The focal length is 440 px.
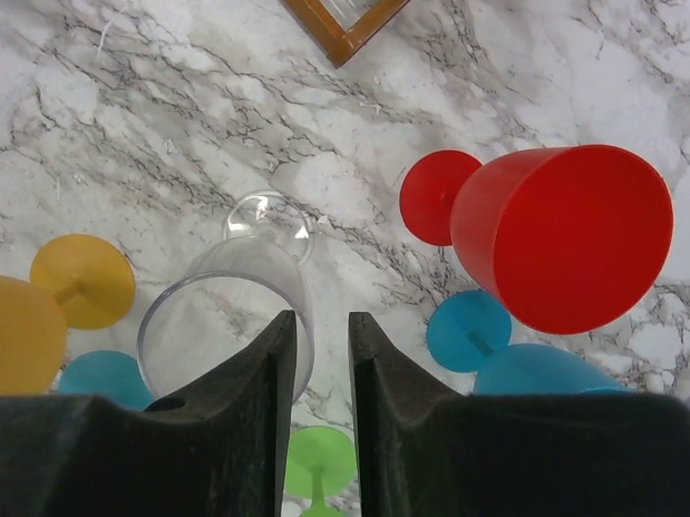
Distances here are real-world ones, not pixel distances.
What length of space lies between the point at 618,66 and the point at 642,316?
0.704 feet

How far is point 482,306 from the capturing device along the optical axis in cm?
36.4

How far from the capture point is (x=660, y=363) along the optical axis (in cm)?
40.3

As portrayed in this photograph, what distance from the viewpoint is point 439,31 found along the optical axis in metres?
0.32

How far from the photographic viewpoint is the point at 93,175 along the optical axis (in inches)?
12.26

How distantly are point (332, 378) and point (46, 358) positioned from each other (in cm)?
21.5

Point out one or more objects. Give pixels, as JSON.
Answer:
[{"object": "red glass", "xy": [559, 233]}]

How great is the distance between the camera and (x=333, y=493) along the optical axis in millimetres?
394

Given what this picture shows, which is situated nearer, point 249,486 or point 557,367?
point 249,486

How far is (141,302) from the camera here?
337 mm

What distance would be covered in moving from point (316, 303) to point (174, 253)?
11.5 cm

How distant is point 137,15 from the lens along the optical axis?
0.29 m

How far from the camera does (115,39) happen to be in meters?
0.29

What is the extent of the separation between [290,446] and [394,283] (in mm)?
168

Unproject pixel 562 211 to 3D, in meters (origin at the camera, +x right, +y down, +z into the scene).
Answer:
(0.092, -0.020, 0.185)

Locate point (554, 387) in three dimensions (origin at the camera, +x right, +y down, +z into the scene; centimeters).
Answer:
(10.4, 6.4, 21.7)

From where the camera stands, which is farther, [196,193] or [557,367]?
[196,193]

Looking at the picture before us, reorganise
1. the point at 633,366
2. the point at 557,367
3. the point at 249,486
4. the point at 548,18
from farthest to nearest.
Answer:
the point at 633,366 → the point at 548,18 → the point at 557,367 → the point at 249,486
